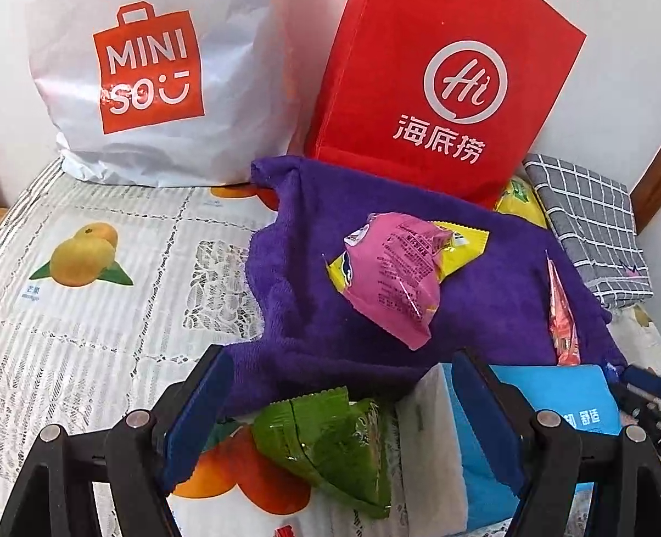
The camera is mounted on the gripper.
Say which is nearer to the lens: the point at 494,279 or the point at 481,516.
the point at 481,516
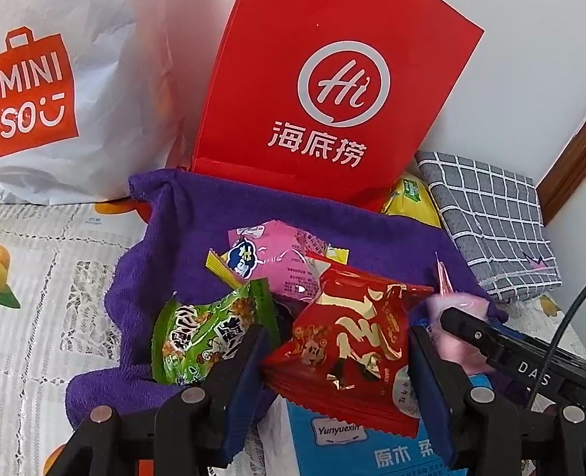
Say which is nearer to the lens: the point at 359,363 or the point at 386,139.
the point at 359,363
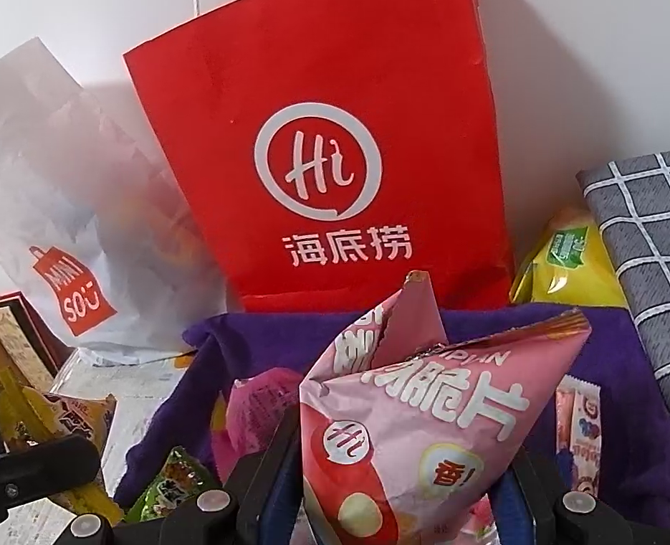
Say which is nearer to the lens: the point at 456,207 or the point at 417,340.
the point at 417,340
